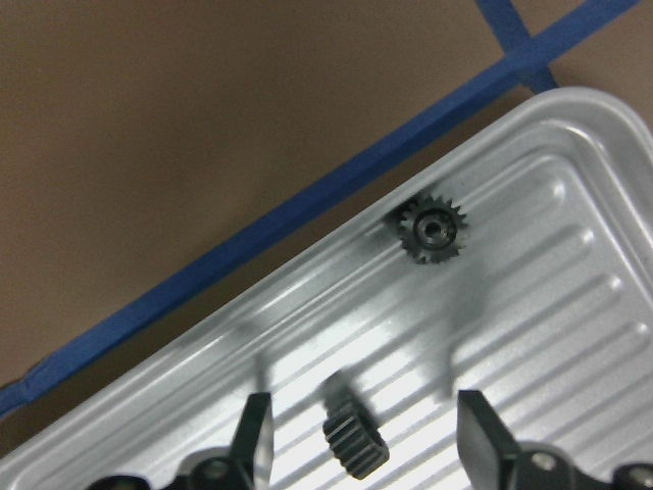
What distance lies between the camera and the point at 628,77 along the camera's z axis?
155 millimetres

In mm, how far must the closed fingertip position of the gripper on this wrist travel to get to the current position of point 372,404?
5

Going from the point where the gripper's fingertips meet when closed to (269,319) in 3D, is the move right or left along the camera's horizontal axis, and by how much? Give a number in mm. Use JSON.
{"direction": "left", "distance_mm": 31}

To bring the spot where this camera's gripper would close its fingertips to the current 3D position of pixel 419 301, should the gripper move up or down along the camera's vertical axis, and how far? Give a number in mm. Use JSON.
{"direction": "up", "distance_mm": 39}

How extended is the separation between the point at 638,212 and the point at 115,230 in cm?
17.1

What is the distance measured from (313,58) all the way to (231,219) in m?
0.059

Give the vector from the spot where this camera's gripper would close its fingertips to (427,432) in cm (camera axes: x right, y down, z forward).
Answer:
(2.2, 0.7, 0.4)

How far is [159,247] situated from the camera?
158mm

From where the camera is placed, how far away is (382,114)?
155 millimetres

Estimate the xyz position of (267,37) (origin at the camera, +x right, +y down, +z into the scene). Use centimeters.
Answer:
(-1.9, -6.6, 15.2)

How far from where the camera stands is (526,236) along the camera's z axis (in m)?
0.157

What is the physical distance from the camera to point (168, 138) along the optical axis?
15.5 centimetres

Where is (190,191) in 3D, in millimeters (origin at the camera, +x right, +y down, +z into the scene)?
(-46, -18, 156)

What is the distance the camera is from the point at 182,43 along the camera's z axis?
15.1 cm

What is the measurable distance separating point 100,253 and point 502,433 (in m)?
0.134

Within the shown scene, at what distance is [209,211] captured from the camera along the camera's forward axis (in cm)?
15.7

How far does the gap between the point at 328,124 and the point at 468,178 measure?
0.161 feet

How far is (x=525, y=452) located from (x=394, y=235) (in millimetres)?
72

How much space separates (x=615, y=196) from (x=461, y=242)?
0.056 meters

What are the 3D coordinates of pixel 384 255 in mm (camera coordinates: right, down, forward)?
(18, 4, 157)

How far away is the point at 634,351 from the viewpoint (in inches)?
6.40

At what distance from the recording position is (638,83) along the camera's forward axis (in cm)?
15.6
